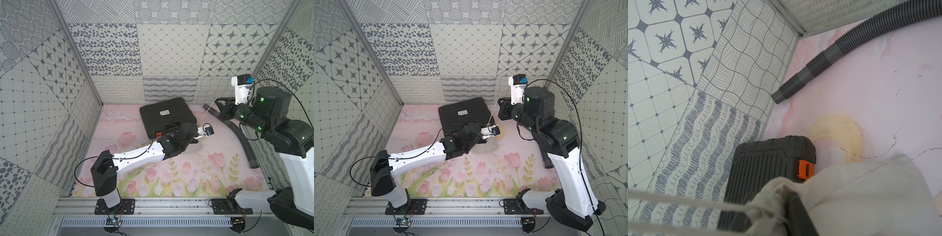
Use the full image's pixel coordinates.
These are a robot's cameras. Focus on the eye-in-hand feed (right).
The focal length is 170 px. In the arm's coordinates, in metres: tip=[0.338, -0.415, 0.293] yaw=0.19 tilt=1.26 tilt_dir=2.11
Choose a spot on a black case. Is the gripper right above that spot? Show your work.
Black case: at (764, 163)
Spot straight below the gripper: (913, 225)
Error right in the picture ≈ -0.246 m
Error up in the picture ≈ 0.130 m
Picture right, in the arm's axes = (cos(yaw), sin(yaw)) = (cos(0.19), sin(0.19)) = (0.982, 0.189)
Picture up, in the arm's axes = (-sin(yaw), cos(yaw)) = (-0.189, 0.982)
Move = error right · picture right + error up · picture up = -0.246 · (0.982, 0.189) + 0.130 · (-0.189, 0.982) = (-0.266, 0.081) m
Goal = tip + move = (0.338, -0.415) + (-0.266, 0.081) = (0.072, -0.334) m
Length of the move = √((-0.266)² + 0.081²) = 0.278 m
Lined up (within 0.02 m)? 0.278 ≥ 0.02, so no
